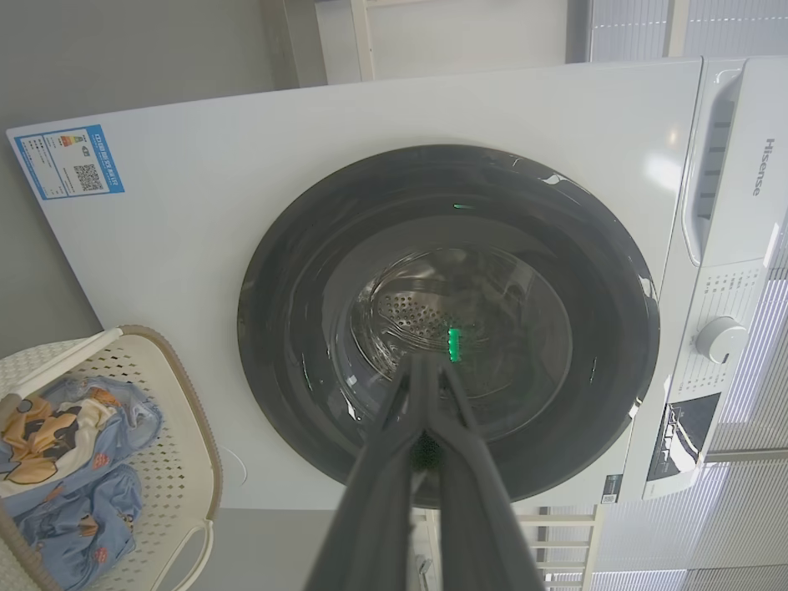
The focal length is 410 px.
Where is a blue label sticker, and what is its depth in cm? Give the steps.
Position in the image: (66, 155)
Opposite edges: (64, 130), (74, 196)
Span in pixels = sqrt((74 - 64)**2 + (196 - 130)**2) = 67 px
True span ~ 6.7 cm
Depth = focal length * true span / span in pixels = 410 * 6.7 / 67 = 41.0 cm
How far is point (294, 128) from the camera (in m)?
0.390
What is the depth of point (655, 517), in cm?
207.9
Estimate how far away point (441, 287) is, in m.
0.506
